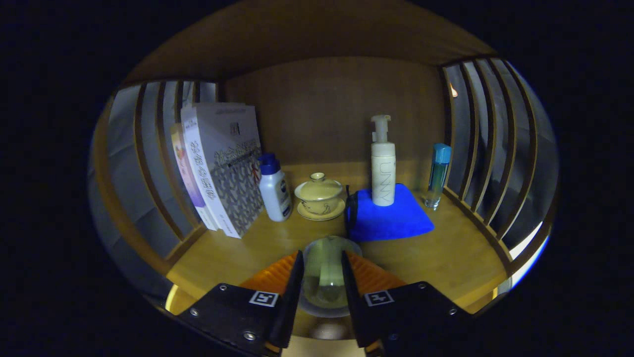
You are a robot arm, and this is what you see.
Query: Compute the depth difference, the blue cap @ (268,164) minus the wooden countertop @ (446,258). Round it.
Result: Approx. 9 centimeters.
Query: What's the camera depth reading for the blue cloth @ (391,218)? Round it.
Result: Approx. 24 centimeters.
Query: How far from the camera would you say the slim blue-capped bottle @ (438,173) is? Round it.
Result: Approx. 24 centimeters.
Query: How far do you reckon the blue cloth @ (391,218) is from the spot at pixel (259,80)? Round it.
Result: Approx. 42 centimeters.
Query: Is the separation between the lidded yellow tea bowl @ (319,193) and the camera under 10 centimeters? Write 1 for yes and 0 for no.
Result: 0
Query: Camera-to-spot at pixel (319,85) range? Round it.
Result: Approx. 27 centimeters.
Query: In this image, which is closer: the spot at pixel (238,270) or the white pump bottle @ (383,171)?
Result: The spot at pixel (238,270).
